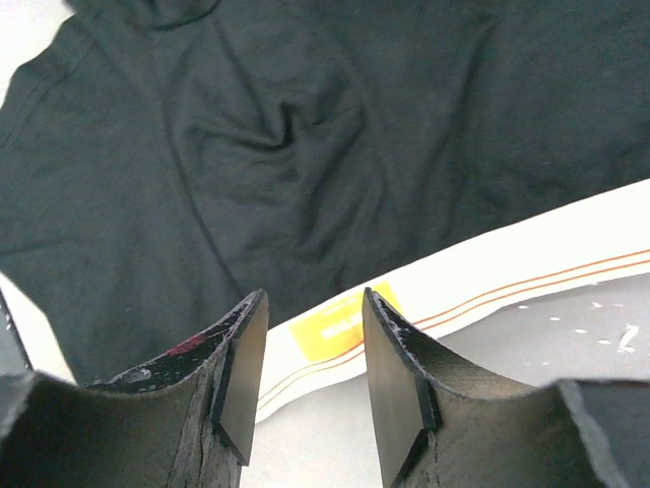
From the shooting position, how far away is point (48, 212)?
21.4cm

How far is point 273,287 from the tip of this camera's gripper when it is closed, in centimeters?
5.7

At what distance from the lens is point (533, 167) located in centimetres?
17.8

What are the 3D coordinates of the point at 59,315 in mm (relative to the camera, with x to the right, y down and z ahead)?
(-150, 38, 222)

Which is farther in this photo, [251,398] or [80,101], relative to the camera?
[80,101]

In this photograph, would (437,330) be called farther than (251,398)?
Yes

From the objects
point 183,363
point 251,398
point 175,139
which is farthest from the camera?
point 175,139

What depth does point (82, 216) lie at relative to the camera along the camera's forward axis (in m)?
0.21

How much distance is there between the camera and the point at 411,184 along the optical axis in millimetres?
186

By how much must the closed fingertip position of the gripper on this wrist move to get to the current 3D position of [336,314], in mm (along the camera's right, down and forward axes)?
(9, 12, 43)

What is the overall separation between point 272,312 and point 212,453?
0.434 feet

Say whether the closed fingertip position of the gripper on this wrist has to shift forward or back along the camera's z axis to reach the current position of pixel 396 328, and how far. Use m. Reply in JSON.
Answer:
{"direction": "back", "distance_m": 0.044}

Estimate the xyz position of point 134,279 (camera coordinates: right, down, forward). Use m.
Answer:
(-0.102, 0.017, 0.212)

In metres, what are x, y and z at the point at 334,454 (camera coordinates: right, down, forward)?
(0.005, 0.111, 0.212)

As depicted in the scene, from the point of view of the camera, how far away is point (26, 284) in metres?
0.22

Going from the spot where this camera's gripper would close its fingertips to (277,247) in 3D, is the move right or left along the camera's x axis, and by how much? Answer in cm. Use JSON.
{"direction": "left", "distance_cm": 2.0}

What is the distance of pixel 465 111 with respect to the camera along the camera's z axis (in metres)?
0.18

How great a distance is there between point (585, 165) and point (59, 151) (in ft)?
0.85

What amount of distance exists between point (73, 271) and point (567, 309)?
0.25m

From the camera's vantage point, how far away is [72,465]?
37 mm

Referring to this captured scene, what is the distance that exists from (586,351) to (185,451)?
195 millimetres

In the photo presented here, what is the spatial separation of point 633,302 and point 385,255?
11.5cm

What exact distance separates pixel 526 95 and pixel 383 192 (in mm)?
76

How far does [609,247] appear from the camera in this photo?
0.18 meters

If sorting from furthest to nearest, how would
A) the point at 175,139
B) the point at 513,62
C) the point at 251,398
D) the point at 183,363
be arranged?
the point at 175,139, the point at 513,62, the point at 251,398, the point at 183,363

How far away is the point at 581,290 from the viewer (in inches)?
7.21

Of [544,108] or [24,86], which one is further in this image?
[24,86]
